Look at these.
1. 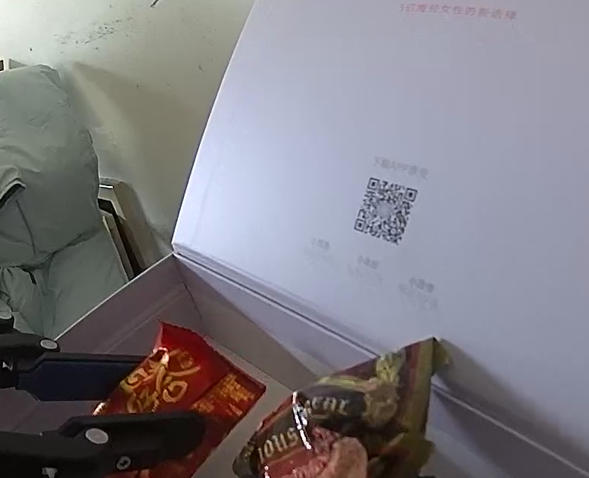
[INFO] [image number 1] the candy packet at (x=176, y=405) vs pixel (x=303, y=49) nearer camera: the candy packet at (x=176, y=405)
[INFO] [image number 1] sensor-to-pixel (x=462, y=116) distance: 14 cm
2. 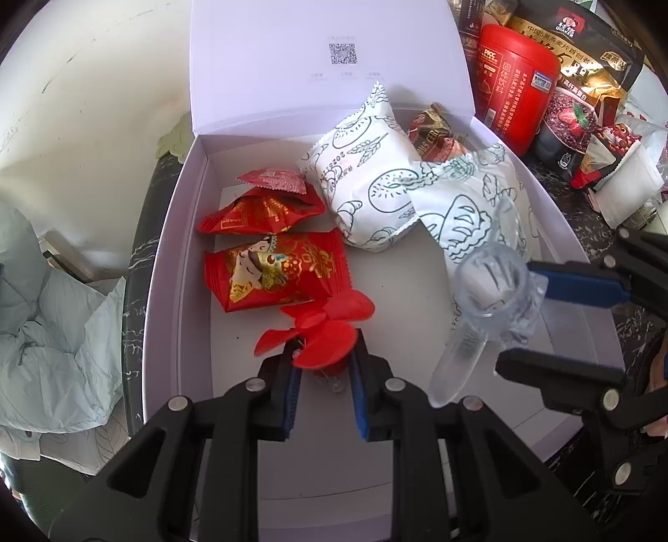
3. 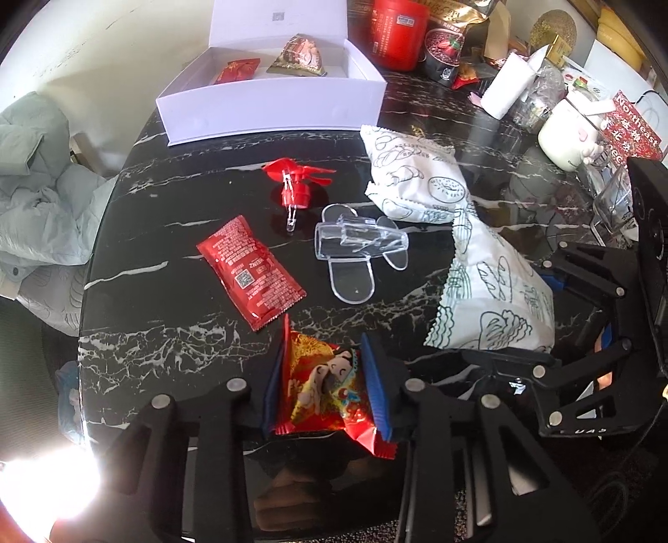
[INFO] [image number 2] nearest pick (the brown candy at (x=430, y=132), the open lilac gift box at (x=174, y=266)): the open lilac gift box
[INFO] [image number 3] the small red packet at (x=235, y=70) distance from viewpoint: 27 cm
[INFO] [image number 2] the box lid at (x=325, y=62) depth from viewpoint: 14 cm
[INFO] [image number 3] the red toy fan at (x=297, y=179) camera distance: 16 cm
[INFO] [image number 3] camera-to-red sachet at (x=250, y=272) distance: 15 cm
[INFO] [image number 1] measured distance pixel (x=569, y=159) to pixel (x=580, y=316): 4 cm
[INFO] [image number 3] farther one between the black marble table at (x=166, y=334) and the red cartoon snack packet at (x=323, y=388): the black marble table
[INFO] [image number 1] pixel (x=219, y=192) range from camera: 21 cm
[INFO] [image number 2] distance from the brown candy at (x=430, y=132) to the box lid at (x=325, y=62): 9 cm
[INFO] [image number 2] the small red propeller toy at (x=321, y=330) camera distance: 11 cm
